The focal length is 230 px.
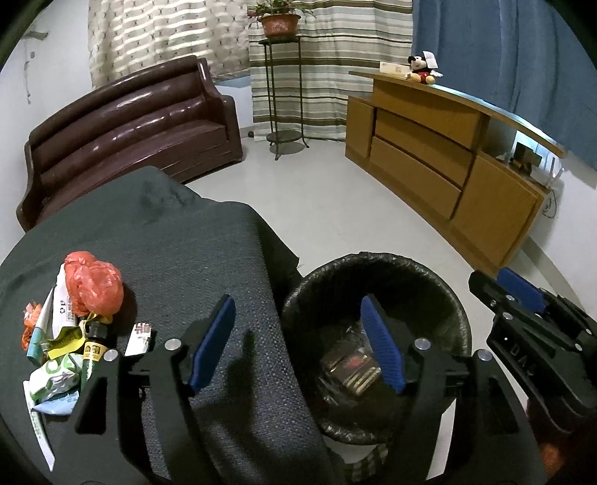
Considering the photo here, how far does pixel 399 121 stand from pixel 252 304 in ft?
3.915

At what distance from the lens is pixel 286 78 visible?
153.5 cm

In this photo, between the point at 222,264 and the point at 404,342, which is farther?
the point at 222,264

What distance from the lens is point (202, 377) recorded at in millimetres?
68

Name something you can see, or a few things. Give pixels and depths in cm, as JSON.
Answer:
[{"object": "black-lined bin", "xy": [406, 267], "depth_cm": 28.2}]

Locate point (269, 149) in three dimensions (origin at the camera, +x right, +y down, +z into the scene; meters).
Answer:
(-0.251, -0.759, 1.798)

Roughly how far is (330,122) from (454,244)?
4.675 feet

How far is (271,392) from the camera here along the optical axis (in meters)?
0.106

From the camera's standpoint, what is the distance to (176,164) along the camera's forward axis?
136.8 cm

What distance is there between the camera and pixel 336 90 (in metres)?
1.568

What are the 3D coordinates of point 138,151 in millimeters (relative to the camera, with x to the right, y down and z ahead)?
(-1162, -647, 1271)

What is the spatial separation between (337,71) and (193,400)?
2001 mm

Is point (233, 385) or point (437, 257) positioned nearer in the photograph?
point (233, 385)

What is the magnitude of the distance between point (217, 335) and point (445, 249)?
112.1cm

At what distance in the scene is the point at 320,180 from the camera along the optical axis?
1426 mm

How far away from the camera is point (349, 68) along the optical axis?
1394 millimetres

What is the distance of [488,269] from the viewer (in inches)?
29.08

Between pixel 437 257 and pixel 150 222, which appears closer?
pixel 150 222
